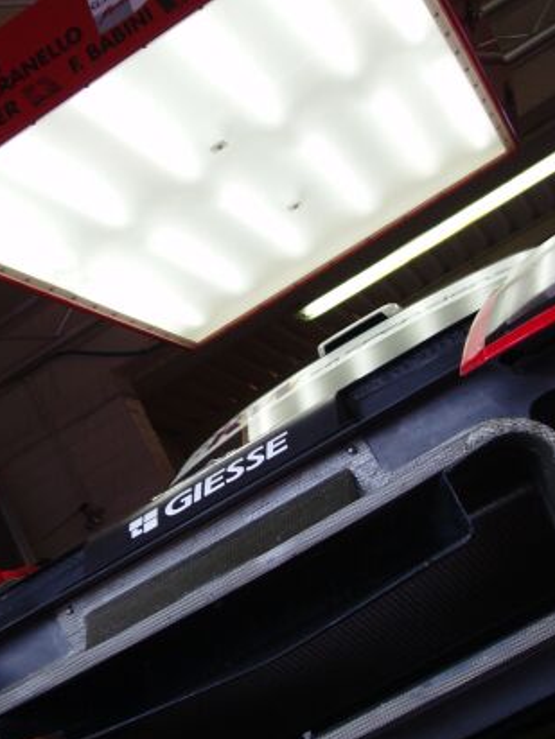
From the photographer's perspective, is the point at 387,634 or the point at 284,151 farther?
the point at 284,151

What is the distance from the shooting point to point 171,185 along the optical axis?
5348 millimetres

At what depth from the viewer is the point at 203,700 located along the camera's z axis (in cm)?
257

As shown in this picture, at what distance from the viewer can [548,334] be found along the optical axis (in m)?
2.32

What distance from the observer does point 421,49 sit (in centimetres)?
511

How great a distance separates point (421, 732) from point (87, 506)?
7302mm

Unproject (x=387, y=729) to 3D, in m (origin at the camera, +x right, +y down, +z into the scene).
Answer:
(0.21, 0.71, 2.31)

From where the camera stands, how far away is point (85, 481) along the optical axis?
31.7ft

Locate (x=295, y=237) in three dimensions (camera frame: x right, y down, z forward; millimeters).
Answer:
(92, -693, 6305)

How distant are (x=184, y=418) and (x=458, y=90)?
7.05 meters

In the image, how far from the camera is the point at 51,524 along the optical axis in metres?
9.62

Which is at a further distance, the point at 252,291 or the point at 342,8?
the point at 252,291

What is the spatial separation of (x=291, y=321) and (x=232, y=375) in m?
1.03

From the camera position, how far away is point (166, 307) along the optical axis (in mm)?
6466

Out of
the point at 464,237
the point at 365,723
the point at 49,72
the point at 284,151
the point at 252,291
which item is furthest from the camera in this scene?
the point at 464,237

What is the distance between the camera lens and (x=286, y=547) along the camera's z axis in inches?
93.1

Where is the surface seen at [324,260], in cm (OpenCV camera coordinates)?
(26, -60, 660)

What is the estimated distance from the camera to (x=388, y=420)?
100 inches

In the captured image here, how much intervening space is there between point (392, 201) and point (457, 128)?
61 centimetres

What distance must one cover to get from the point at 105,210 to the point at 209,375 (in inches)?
239

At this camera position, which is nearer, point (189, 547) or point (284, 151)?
point (189, 547)

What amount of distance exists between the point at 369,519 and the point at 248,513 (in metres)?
0.35

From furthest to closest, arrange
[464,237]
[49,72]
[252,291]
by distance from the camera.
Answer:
[464,237]
[252,291]
[49,72]
